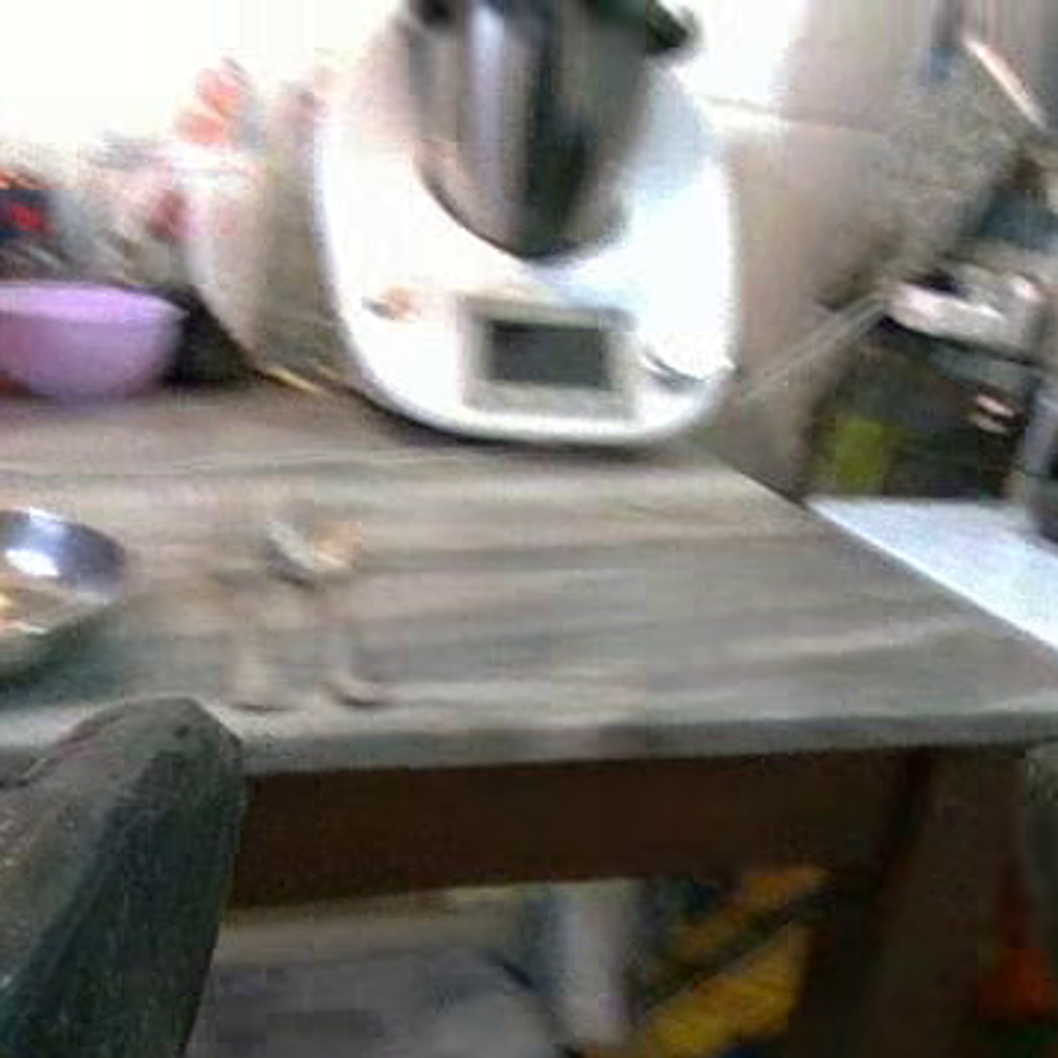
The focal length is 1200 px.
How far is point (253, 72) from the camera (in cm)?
96.1
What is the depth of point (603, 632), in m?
0.52
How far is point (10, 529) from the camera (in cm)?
49.4
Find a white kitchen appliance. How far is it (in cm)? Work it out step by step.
Location: (526, 205)
Endpoints: (318, 222), (733, 222)
Apparent size = 733 - 318 = 415 px
Real size: about 29.6 cm
Depth = focal length * real size / apparent size = 1200 * 29.6 / 415 = 85.6 cm
